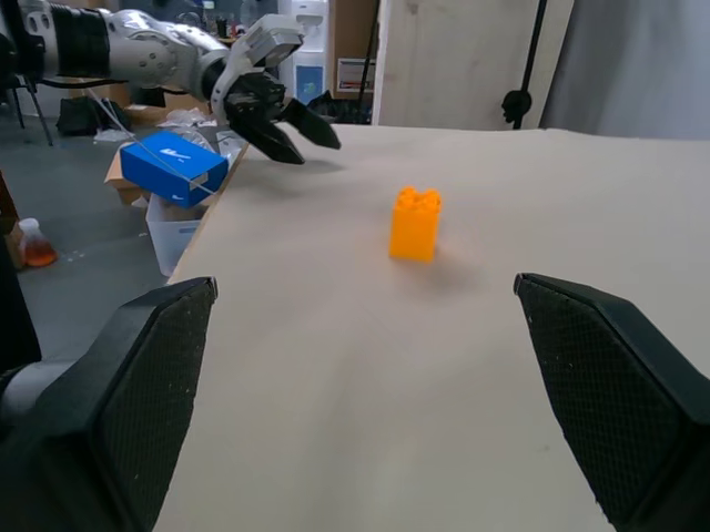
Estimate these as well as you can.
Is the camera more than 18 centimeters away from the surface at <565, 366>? no
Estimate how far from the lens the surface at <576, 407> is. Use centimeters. around 7.7 centimeters
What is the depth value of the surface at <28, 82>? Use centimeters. around 37.5 centimeters
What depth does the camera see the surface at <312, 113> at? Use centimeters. around 46.5 centimeters
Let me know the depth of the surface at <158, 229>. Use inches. around 51.4 inches
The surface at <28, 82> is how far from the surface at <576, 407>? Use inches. around 18.6 inches
